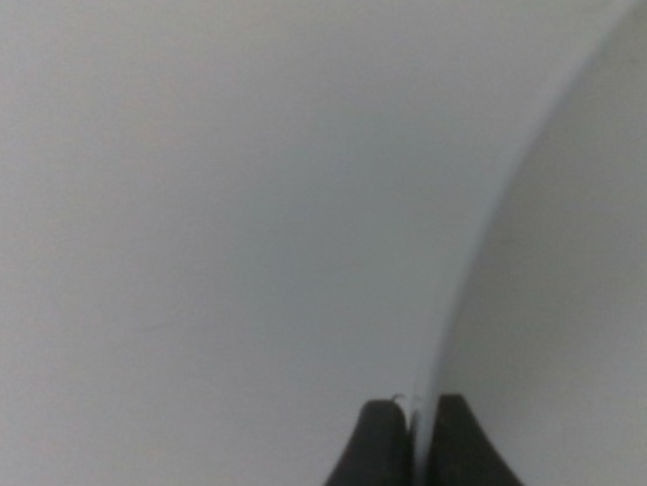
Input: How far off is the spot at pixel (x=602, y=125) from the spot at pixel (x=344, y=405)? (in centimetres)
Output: Roughly 13.0 cm.
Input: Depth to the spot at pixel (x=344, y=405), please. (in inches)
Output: It's 8.8 in away.
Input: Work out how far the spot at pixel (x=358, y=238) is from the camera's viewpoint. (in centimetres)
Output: I'd say 21.5 cm.
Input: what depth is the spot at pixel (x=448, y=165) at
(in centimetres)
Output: The depth is 21.5 cm.
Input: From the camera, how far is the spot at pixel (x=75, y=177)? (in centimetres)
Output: Roughly 20.6 cm from the viewpoint.
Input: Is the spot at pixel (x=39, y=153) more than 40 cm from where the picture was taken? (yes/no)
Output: no
